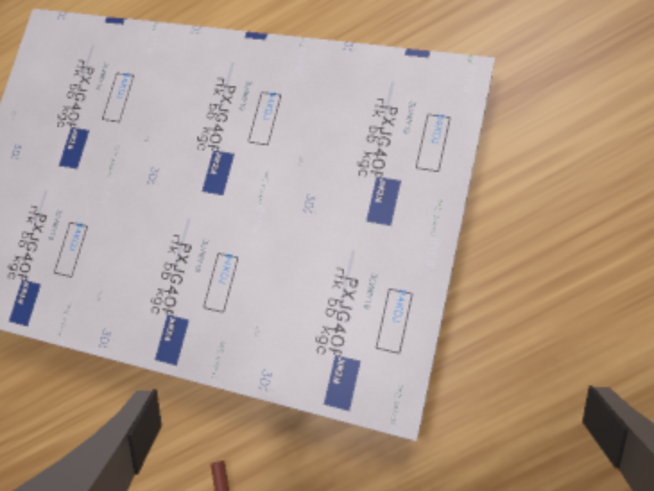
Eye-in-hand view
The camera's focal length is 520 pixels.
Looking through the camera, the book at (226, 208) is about 20.8 centimetres away.
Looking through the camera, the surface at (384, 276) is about 18.8 centimetres away.
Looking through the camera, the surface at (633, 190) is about 19.4 centimetres away.
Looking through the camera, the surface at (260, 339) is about 19.3 centimetres away.
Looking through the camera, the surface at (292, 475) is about 19.7 centimetres away.
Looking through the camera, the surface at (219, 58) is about 22.4 centimetres away.
